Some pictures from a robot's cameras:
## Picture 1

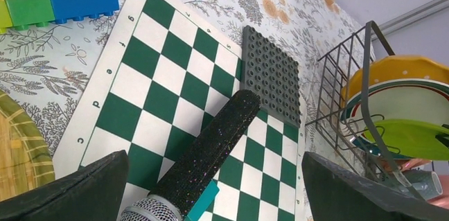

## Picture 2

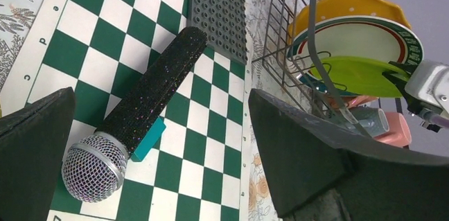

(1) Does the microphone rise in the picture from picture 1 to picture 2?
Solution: yes
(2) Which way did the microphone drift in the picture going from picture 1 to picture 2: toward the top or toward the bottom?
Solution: toward the top
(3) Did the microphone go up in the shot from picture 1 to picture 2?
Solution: yes
